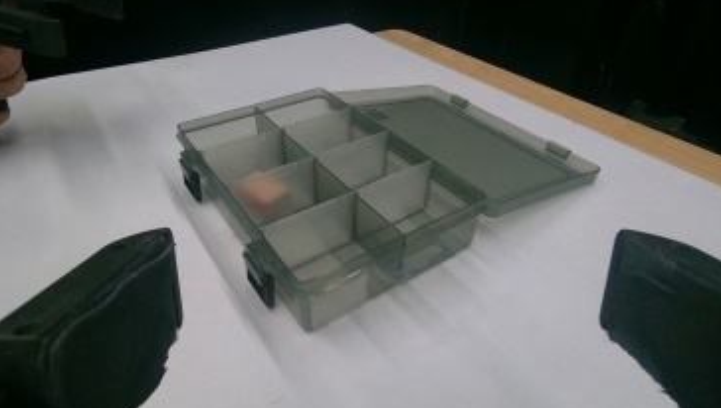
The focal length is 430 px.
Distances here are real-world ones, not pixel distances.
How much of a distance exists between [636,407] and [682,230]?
160mm

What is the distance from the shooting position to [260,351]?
220 mm

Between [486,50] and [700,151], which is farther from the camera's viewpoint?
[486,50]

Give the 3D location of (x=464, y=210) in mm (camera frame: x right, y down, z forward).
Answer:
(60, 4, 250)

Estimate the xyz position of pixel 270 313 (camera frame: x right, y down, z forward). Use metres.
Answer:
(-0.051, 0.062, 0.239)

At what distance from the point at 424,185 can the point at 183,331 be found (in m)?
0.176

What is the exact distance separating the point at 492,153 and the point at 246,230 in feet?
0.741

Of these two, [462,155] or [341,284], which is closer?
[341,284]

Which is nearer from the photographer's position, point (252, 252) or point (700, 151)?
point (252, 252)

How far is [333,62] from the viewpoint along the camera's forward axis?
1.805ft

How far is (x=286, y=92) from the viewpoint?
47.6cm

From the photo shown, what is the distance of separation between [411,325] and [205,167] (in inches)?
6.55

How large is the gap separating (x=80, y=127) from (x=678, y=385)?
47.2 centimetres

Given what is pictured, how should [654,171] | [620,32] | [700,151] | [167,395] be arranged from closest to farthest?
[167,395] < [654,171] < [700,151] < [620,32]

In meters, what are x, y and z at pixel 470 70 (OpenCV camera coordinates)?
(0.145, -0.177, 0.577)

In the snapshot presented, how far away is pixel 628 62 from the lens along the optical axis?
4.188ft

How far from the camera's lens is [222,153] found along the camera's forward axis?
0.996 feet

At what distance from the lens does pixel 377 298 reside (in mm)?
250

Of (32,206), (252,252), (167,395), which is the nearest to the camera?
(167,395)

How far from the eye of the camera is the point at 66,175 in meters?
0.341

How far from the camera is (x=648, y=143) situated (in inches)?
16.79

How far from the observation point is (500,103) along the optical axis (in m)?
0.461

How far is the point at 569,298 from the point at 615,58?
4.318 feet
